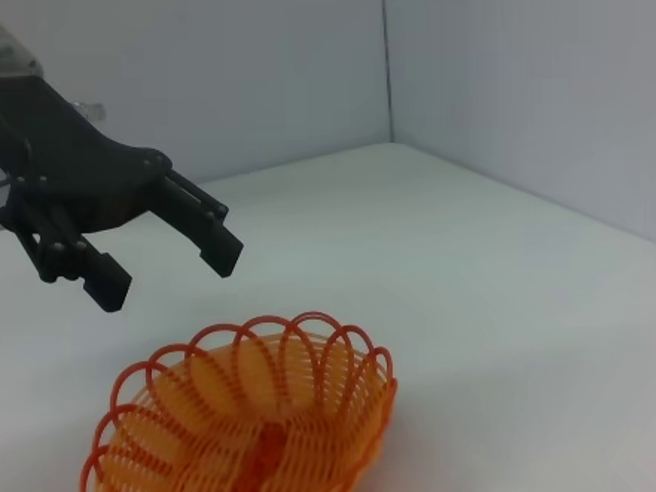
Please tell me the depth of the basket at (243, 460) as seen from the camera.
46.3 cm
How far away does the point at (649, 94) sit from the point where this was shot?
65.0 cm
Find the distance between the point at (537, 410) and the camera.
48.3 cm
